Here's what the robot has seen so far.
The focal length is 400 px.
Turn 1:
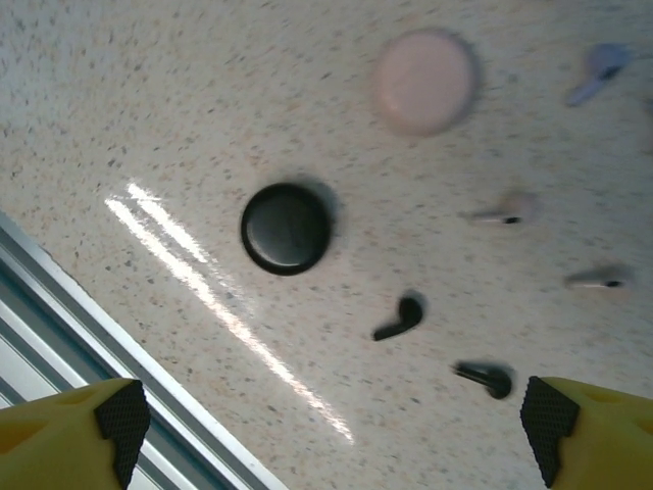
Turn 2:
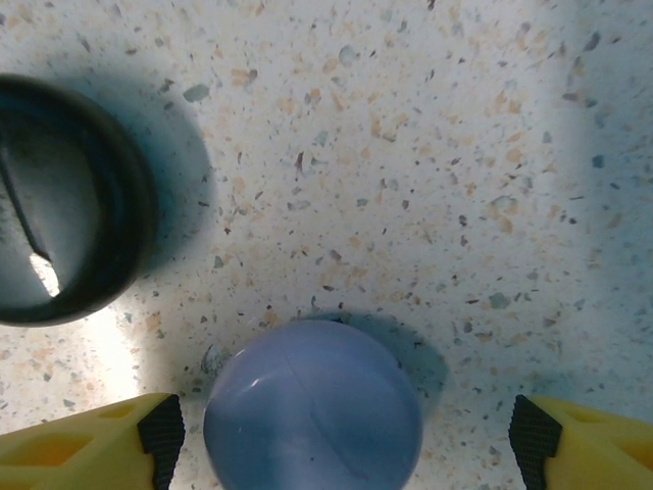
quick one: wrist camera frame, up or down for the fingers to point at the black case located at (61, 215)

Up.

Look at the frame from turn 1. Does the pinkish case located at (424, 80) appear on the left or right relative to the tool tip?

Right.

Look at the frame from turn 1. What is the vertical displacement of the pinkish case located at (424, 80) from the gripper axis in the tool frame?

Up by 0.060 metres.

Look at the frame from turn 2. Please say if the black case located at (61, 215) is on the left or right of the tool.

Left.

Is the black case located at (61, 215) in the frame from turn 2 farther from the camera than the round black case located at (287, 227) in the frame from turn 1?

No.

